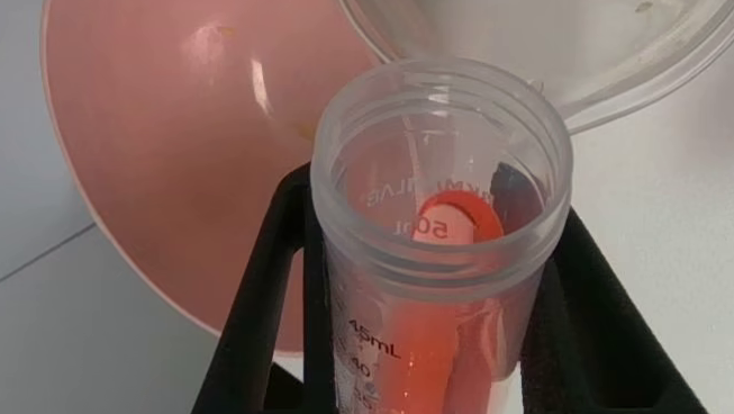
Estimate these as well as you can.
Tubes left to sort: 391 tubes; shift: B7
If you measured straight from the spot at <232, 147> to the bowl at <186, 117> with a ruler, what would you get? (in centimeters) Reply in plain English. Best guess: 2.1 centimeters.
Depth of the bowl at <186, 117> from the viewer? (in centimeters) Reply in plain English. Estimated at 28.2 centimeters.
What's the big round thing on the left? It's a pink bowl.
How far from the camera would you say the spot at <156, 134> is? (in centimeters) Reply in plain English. That's 28.0 centimeters.
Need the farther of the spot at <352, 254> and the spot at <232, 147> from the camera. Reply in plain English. The spot at <232, 147>, I'd say.
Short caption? Clear tube between black gripper fingers
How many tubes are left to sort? 391 tubes
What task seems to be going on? Holding or moving a plastic tube
